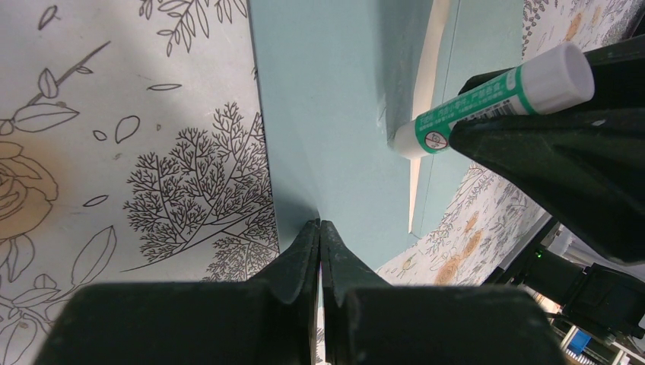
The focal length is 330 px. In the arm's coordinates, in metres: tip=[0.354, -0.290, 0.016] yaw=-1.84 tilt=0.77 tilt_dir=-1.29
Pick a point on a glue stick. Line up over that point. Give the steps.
Glue stick: at (547, 85)
Where the gripper would land: (313, 222)
Offset right in the image: about 0.040 m
Offset up in the image: about 0.068 m
Image right, in the arm's axes = (cos(yaw), sin(yaw)) = (cos(-1.84), sin(-1.84)) = (-0.266, -0.964)
Image up, in the arm's axes = (-sin(yaw), cos(yaw)) = (0.964, -0.266)
Move = offset right * image right + offset up * image up = 0.040 * (-0.266, -0.964) + 0.068 * (0.964, -0.266) = (0.055, -0.057) m
New position = tip + move = (0.354, -0.290) + (0.055, -0.057) = (0.409, -0.347) m
Distance to move = sqrt(0.055^2 + (-0.057)^2) = 0.079 m
Lined up before moving (within 0.02 m)? 0.079 >= 0.02, so no
